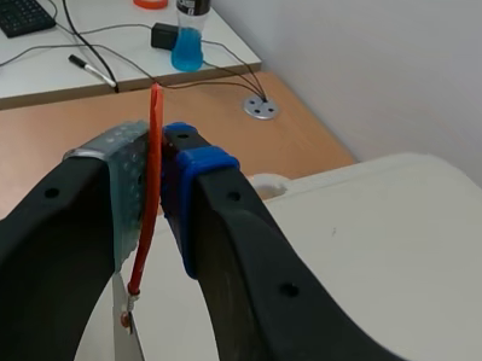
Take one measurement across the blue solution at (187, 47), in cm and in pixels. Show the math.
Real size: about 9.3 cm
Endpoints: (187, 28), (187, 71)
Size in pixels = 71 - 28 = 43 px
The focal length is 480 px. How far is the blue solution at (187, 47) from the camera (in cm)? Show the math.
Distance from the camera = focal length * real size / size in pixels = 480 * 9.3 / 43 = 103.8 cm
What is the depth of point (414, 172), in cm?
54.3
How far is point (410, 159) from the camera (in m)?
0.556
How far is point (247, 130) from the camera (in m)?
0.906
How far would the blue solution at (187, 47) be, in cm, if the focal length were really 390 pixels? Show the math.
Distance from the camera = focal length * real size / size in pixels = 390 * 9.3 / 43 = 84.3 cm
